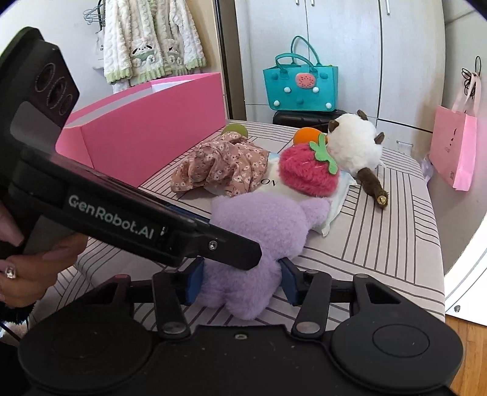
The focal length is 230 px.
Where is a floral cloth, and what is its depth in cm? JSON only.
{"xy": [229, 162], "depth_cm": 20.2}
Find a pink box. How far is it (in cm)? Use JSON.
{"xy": [127, 135], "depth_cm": 23.3}
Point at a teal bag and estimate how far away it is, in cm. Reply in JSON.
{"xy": [308, 87], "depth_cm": 76.3}
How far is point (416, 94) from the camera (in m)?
0.69
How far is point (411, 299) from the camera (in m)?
0.13
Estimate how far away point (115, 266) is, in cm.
17.4
